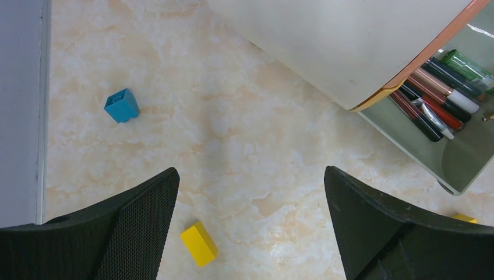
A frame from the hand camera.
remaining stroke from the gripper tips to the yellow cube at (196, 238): 1.2 inches
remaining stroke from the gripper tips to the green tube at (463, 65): 7.1 inches
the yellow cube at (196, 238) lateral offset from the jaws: 2.8 inches to the left
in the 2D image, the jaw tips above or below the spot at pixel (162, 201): above
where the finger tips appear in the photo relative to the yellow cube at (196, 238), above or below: above
